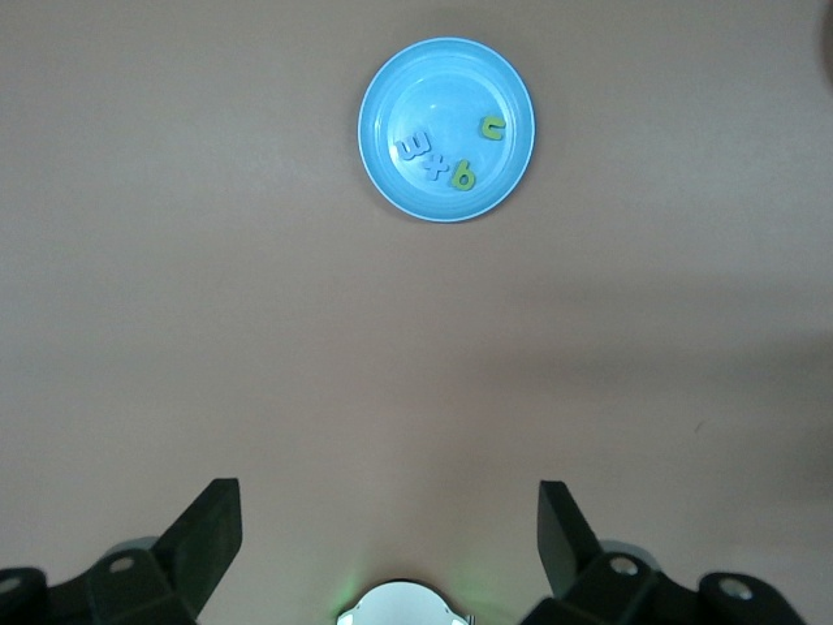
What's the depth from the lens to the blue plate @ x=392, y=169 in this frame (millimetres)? 592 millimetres from the camera.
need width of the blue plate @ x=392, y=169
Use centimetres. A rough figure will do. It's about 20 centimetres across.
